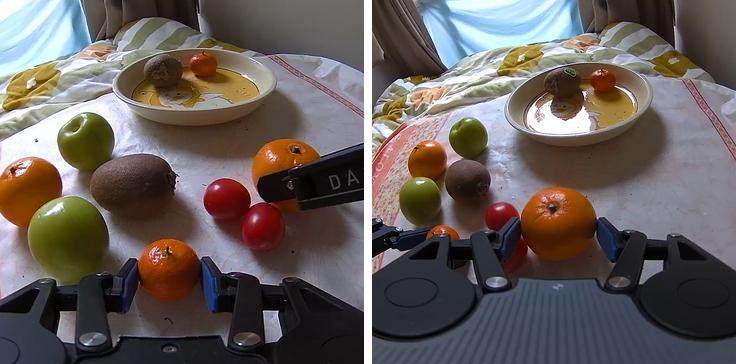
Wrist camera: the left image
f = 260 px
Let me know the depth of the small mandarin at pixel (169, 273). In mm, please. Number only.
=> 128
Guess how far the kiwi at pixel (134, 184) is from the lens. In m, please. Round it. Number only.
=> 0.18
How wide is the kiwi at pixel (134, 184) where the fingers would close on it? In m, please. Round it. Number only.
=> 0.06
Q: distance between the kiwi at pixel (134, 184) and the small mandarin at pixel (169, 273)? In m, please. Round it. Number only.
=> 0.08
